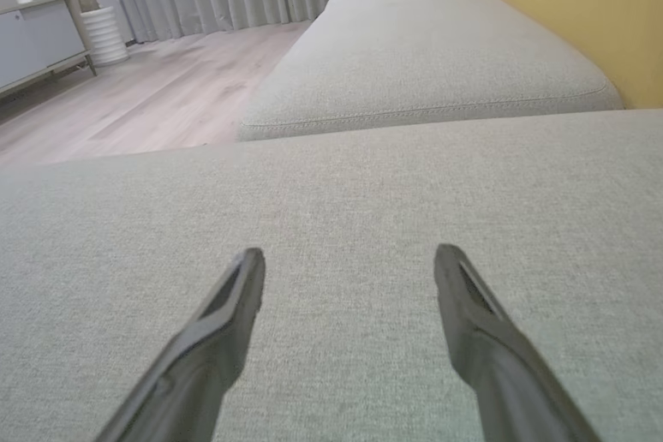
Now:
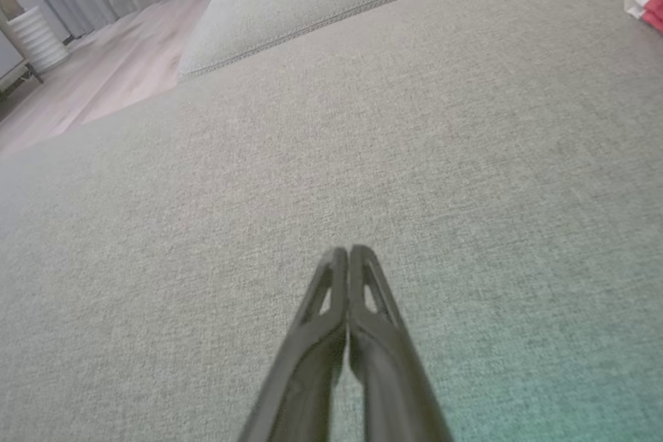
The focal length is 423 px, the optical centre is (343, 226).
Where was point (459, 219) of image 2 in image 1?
hidden
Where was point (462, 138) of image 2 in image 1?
[541, 314]
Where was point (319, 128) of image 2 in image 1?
[394, 253]
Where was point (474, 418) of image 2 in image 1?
out of view
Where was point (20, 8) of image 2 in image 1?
[96, 4]
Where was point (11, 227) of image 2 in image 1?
[59, 258]
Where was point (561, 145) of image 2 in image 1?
[641, 355]
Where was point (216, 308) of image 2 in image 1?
[267, 436]
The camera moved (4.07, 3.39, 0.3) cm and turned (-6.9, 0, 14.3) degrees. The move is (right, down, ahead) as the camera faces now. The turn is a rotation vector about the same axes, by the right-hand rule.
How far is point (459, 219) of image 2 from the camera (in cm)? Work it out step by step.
In image 1: hidden, so can't triangulate
Estimated depth ≈ 16.3 cm
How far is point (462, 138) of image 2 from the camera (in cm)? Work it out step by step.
In image 1: (541, 314)
Lens distortion: small
With the camera's turn undone = (541, 314) rotated by (6.9, 0, -14.3) degrees = (548, 212)
Shift in x = 548 − 462 = 86 px
Pixels from centre = 548 − 343 = 205 px
Depth = (focal length × move right − pixels from centre × move ahead) / shift = (423 × 4.07 − 205 × 0.3) / 86 = (1721.61 − 61.5) / 86 = 1660.11 / 86 = 19.3 cm
